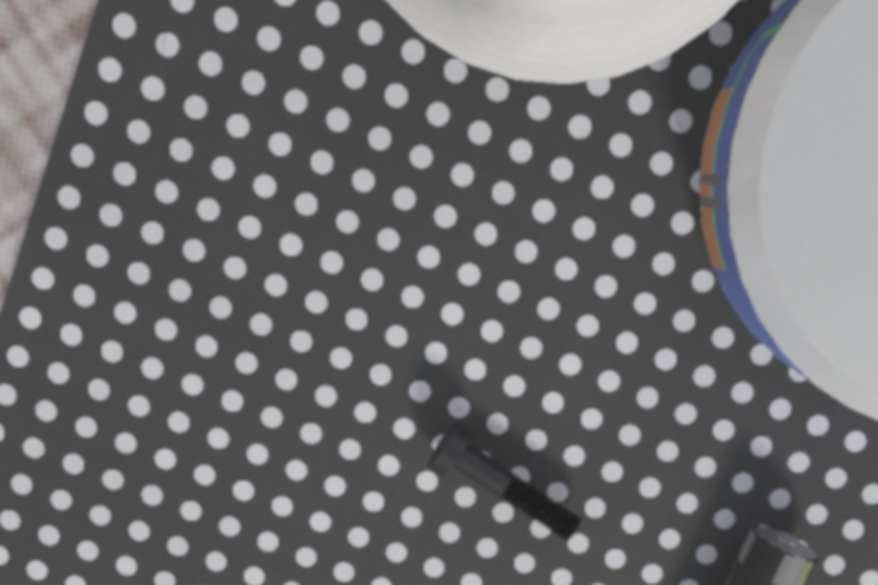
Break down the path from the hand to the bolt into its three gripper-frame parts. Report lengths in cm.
Left by 0.1 cm, up by 0.7 cm, forward by 10.2 cm
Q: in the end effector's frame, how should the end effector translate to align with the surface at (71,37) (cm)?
Left by 8.1 cm, up by 9.0 cm
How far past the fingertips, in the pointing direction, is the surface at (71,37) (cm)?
11.1 cm
